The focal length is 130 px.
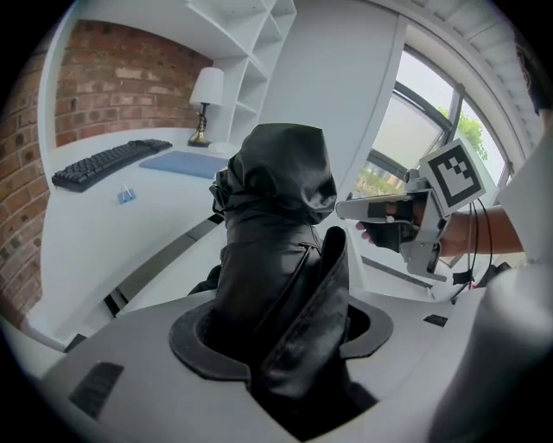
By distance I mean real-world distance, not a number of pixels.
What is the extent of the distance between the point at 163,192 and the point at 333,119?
1189mm

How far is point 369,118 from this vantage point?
76.7 centimetres

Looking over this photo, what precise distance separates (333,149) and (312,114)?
330 millimetres

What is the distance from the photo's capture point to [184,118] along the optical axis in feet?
1.75

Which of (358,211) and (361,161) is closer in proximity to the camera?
(358,211)

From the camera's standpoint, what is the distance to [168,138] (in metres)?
0.45

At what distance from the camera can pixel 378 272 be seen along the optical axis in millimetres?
1477

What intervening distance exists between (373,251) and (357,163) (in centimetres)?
113.1

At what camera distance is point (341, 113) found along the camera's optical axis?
31.90 inches

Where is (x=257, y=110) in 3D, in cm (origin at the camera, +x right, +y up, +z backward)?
(-15.2, 72.3, -70.5)

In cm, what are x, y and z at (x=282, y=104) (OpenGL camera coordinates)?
(1.6, 95.0, -86.4)

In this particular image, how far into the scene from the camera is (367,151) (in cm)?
89.9

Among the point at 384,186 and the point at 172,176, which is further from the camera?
the point at 384,186

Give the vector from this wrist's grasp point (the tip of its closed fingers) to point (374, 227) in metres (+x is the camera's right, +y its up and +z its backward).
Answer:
(0.146, 0.042, -0.076)

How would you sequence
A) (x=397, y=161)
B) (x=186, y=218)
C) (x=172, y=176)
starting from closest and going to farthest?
(x=186, y=218) < (x=172, y=176) < (x=397, y=161)

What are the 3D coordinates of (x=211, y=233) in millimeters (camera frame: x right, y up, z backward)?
(-168, -32, -296)

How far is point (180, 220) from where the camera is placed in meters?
0.13

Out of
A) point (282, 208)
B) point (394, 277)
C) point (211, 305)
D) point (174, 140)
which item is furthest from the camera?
point (394, 277)

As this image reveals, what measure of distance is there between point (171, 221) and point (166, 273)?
134 millimetres

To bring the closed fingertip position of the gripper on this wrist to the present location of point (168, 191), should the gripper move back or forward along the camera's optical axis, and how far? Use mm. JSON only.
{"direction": "forward", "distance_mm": 63}

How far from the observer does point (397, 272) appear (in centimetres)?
146.3

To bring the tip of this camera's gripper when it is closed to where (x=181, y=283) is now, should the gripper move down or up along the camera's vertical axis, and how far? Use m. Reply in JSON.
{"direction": "down", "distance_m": 0.069}

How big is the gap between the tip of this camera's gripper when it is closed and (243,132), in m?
0.99

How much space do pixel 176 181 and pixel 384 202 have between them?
339mm

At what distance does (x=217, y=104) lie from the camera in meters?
0.44

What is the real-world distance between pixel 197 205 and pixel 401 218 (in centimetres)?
27.3
